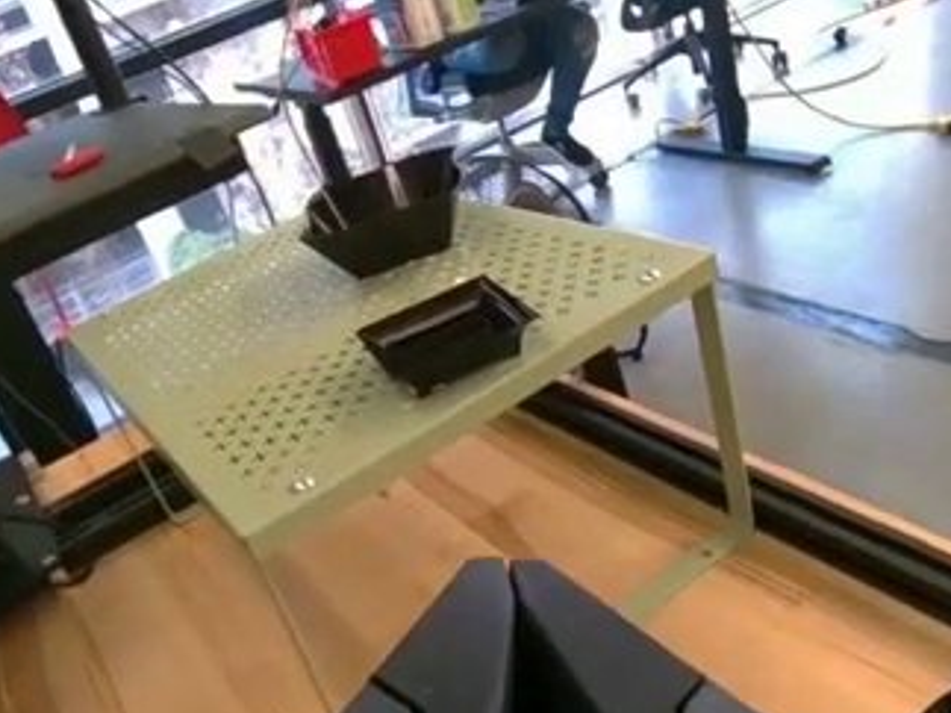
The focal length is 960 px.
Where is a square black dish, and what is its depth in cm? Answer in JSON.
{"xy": [451, 337], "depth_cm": 38.0}
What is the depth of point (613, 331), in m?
0.382
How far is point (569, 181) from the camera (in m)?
3.459
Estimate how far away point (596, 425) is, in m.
0.575
